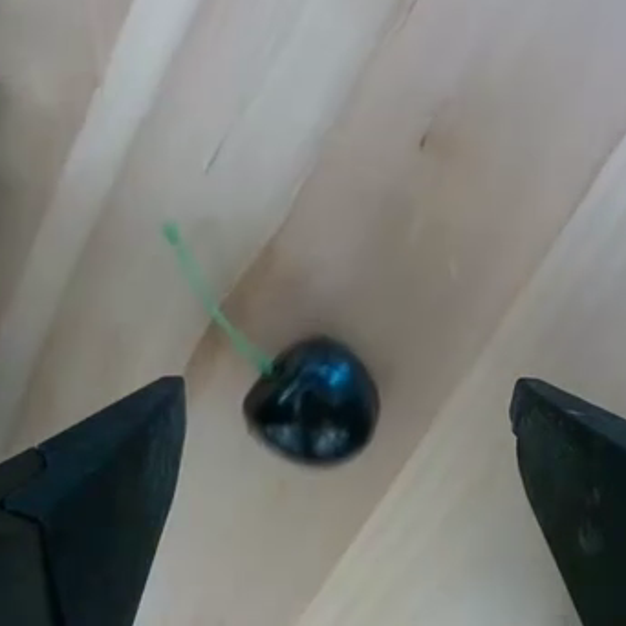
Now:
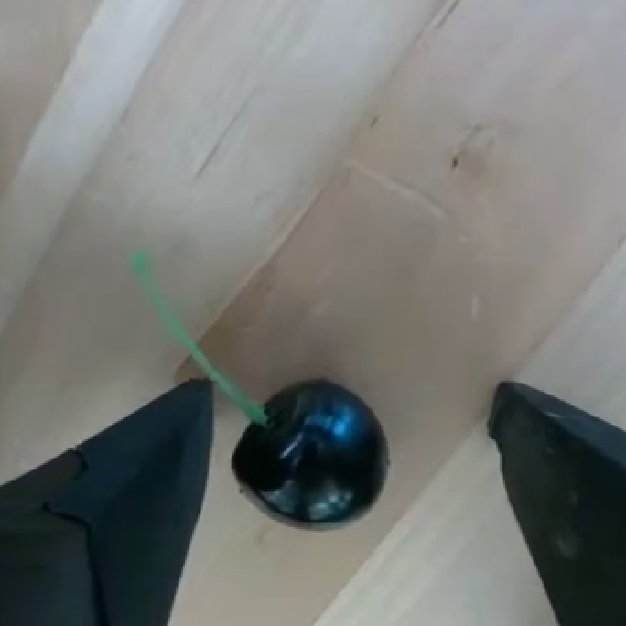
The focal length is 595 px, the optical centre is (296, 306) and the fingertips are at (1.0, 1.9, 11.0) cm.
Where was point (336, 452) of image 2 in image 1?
[331, 398]
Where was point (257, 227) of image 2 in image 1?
[262, 207]
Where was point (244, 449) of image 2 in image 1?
[253, 397]
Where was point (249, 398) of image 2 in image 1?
[263, 353]
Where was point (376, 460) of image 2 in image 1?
[365, 405]
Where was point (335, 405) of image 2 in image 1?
[331, 359]
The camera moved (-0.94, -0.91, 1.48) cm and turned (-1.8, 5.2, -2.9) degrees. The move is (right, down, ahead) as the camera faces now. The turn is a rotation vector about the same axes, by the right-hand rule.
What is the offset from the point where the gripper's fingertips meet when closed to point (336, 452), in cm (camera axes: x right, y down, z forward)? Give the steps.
Match in image 1: (331, 398)
Lens distortion: small
Corrected for the turn = (331, 398) rotated by (1.8, -5.2, 2.9) degrees = (273, 379)
Parallax in y = 379 - 452 = -73 px
Pixels from centre = 379 - 306 = 73 px
Depth = (focal length * move down - pixels from centre * move ahead) / parallax = (595 * (-0.91) - 73 * 1.48) / (-73) = (-541.45 - 108.04) / (-73) = -649.49 / (-73) = 8.9 cm
Right of the camera = (x - centre x) * depth / focal length = (336 - 296) * 8.9 / 595 = 0.6 cm
Down from the camera = (y - centre y) * depth / focal length = (452 - 306) * 8.9 / 595 = 2.2 cm
From the fingertips = (right, down, depth) - fingertips = (0.6, 2.2, 8.9) - (1.0, 1.9, 11.0) = (-0.4, 0.3, -2.1) cm
Between the fingers? yes
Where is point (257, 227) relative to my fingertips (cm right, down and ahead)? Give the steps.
Match in image 1: (262, 207)
Lens distortion: small
Corrected for the turn = (262, 207) rotated by (1.8, -5.2, 2.9) degrees = (213, 184)
Parallax in x = 213 - 257 = -44 px
Pixels from centre = 213 - 296 = -83 px
Depth = (focal length * move right - pixels from centre * move ahead) / parallax = (595 * (-0.94) - (-83) * 1.48) / (-44) = (-559.3 - (-122.84)) / (-44) = -436.46 / (-44) = 9.9 cm
Right of the camera = (x - centre x) * depth / focal length = (257 - 296) * 9.9 / 595 = -0.6 cm
Down from the camera = (y - centre y) * depth / focal length = (227 - 306) * 9.9 / 595 = -1.3 cm
From the fingertips = (right, down, depth) - fingertips = (-0.6, -1.3, 9.9) - (1.0, 1.9, 11.0) = (-1.6, -3.2, -1.1) cm
Between the fingers? no
